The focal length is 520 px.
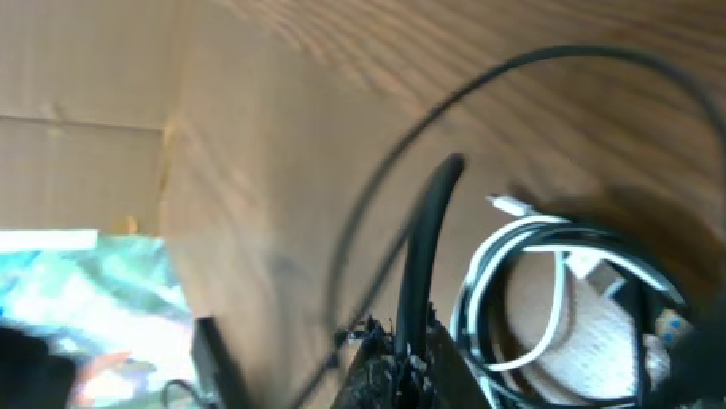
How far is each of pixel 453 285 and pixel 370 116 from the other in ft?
0.493

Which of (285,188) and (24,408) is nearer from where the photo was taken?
(24,408)

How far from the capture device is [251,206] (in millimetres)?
599

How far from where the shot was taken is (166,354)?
1171 millimetres

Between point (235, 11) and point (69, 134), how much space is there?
1.307ft

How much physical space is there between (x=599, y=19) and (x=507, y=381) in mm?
189

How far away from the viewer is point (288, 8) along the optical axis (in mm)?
530

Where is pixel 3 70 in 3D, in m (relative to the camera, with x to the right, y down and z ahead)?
(-0.531, -0.199, 0.785)

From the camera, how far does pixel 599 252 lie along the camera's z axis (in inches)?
8.36

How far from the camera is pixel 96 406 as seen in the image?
1.144 m

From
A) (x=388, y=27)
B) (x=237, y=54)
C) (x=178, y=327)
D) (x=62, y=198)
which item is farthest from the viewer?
(x=178, y=327)

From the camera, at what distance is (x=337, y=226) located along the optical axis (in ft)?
1.428

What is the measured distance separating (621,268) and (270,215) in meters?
0.404

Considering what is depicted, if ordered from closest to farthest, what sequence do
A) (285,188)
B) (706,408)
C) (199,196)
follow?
1. (706,408)
2. (285,188)
3. (199,196)

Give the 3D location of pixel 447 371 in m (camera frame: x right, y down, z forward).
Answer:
(0.013, 0.025, 0.079)

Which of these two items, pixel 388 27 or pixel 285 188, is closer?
pixel 388 27

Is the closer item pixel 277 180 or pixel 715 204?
pixel 715 204

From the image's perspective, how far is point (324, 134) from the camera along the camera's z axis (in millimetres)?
458

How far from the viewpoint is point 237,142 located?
646mm

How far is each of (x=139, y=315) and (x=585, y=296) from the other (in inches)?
41.02

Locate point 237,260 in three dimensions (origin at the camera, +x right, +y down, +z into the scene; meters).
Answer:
(-0.150, 0.066, 0.636)

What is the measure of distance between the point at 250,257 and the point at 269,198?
0.273 feet

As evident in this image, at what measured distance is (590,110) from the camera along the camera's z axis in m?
0.236
